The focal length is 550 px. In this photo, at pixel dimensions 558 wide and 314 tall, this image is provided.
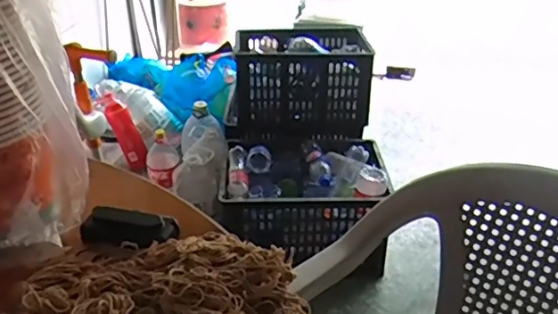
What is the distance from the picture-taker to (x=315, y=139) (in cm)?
180.0

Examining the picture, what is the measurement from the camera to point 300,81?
1.736 meters

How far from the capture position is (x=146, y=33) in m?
2.748

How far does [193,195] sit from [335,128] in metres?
0.509

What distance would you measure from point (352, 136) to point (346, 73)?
0.711ft

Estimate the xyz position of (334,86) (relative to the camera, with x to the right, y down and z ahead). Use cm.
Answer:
(17.8, -22.3, 175.1)

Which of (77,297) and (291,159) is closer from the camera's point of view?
(77,297)

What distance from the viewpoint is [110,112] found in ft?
6.678

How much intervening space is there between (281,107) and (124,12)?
4.013ft

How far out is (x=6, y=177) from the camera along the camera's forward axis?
0.563m

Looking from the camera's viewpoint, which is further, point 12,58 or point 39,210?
point 39,210

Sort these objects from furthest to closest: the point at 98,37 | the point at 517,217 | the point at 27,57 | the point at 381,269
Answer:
the point at 98,37
the point at 381,269
the point at 517,217
the point at 27,57

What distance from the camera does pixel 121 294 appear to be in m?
0.526

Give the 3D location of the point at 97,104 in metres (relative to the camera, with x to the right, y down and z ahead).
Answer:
(-0.661, -0.190, 2.001)

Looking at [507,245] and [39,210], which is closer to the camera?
[39,210]

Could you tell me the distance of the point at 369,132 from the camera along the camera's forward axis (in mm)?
2390

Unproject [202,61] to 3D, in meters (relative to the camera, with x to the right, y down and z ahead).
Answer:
(-0.313, -0.390, 2.258)

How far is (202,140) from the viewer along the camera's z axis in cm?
179.1

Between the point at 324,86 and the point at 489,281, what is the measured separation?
1.036 m

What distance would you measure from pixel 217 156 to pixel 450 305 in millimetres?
1046

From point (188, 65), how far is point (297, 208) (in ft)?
3.301

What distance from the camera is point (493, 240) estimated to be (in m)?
0.794

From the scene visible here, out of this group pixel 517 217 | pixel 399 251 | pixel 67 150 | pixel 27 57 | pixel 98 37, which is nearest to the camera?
pixel 27 57
